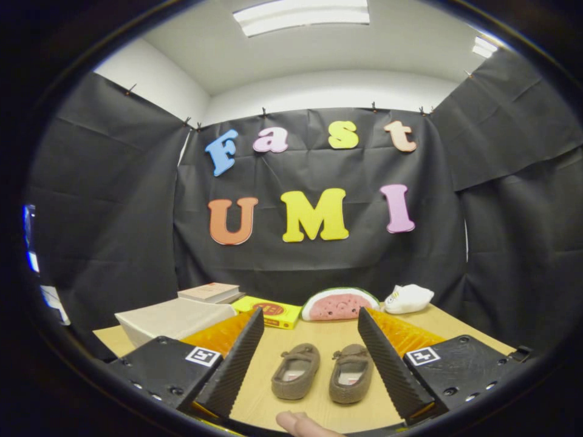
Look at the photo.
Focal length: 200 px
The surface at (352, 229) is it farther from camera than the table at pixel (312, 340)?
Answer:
yes
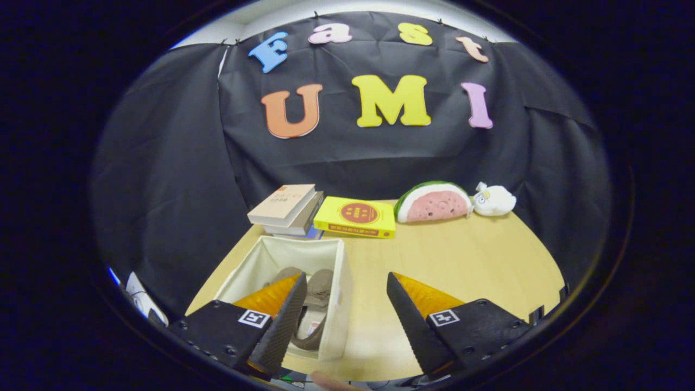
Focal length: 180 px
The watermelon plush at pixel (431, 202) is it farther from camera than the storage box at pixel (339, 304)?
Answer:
yes
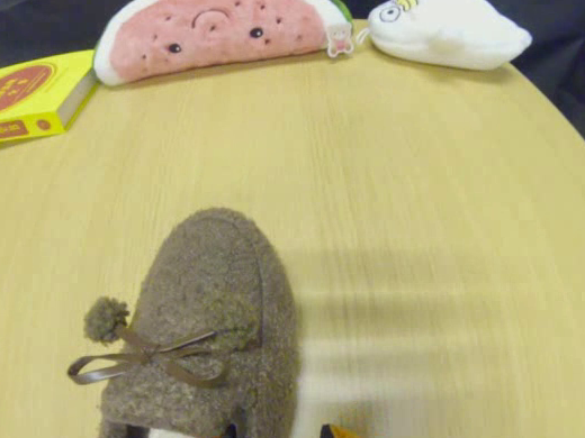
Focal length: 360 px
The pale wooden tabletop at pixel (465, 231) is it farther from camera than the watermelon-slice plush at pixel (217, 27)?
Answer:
no
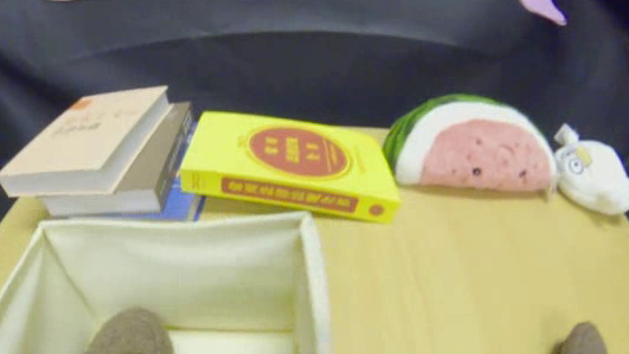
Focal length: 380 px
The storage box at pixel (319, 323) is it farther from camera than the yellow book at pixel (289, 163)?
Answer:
no
